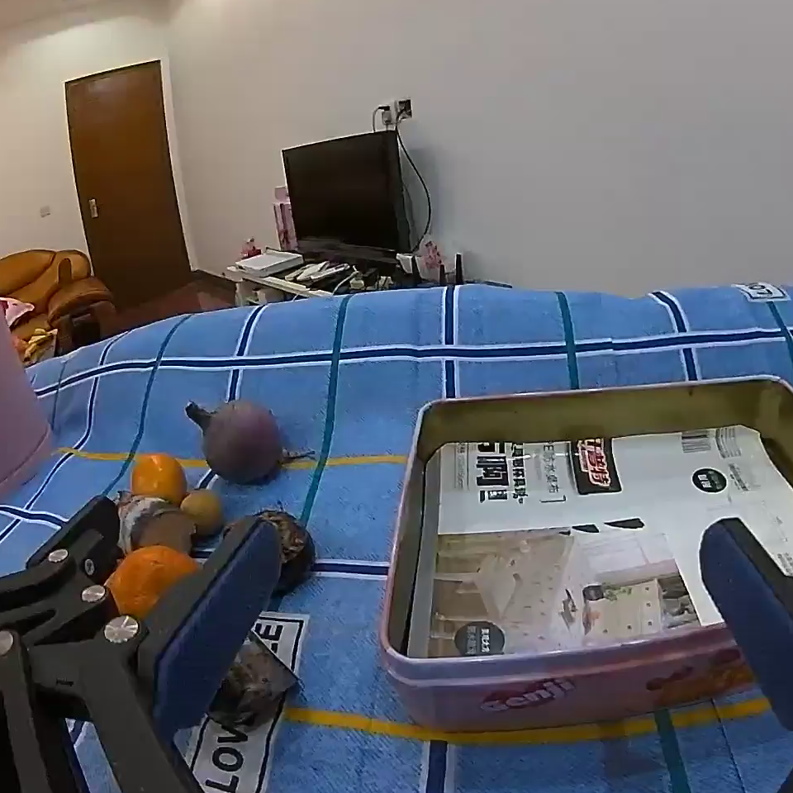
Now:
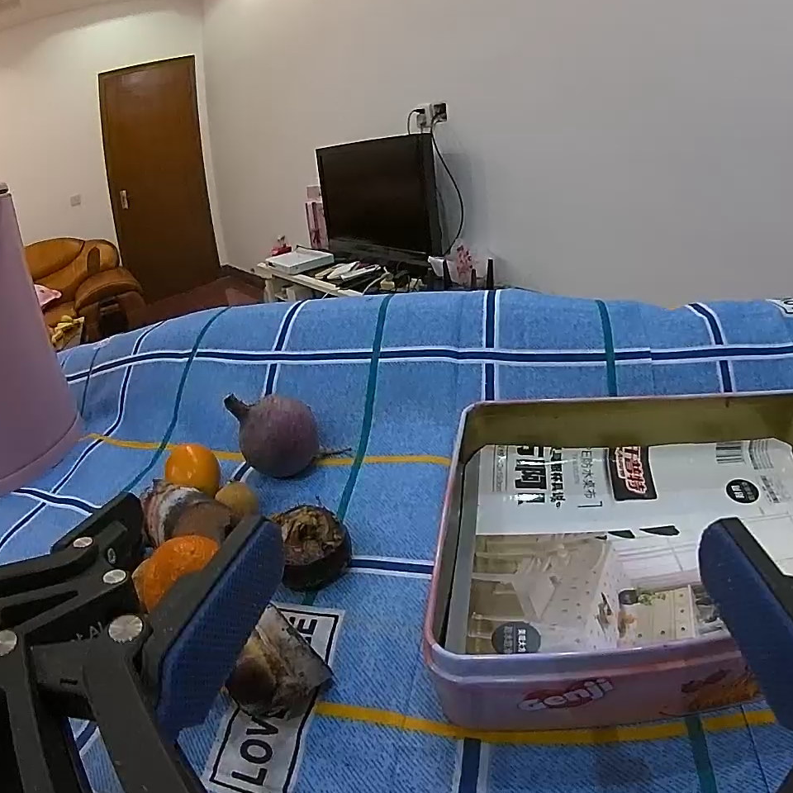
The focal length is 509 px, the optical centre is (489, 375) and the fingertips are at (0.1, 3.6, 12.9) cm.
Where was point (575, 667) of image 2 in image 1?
[538, 667]
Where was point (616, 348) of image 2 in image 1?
[577, 339]
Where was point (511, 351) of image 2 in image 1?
[471, 347]
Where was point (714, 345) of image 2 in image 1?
[678, 333]
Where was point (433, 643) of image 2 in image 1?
[388, 647]
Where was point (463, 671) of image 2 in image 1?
[423, 674]
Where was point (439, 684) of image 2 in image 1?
[399, 687]
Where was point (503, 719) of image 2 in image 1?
[467, 721]
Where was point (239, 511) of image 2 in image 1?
[204, 519]
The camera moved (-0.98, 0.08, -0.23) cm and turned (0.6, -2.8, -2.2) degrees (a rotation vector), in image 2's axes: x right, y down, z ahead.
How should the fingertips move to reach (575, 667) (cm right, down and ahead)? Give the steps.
Match in image 1: (538, 667)
Lens distortion: too large to triangulate
Depth ≈ 12.7 cm
Right of the camera ≈ 2.5 cm
Down from the camera ≈ 8.4 cm
Offset = (right, down, depth) − fingertips = (2.5, 8.4, 12.7) − (0.1, 3.6, 12.9) = (2.4, 4.8, -0.2) cm
Would closing now pinch that exact spot? no
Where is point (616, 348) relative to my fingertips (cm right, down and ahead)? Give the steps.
Match in image 1: (577, 339)
Lens distortion: too large to triangulate
Depth ≈ 32.3 cm
Right of the camera ≈ 8.3 cm
Down from the camera ≈ -1.8 cm
Offset = (right, down, depth) − fingertips = (8.3, -1.8, 32.3) − (0.1, 3.6, 12.9) = (8.2, -5.4, 19.4) cm
Would closing now pinch that exact spot? no
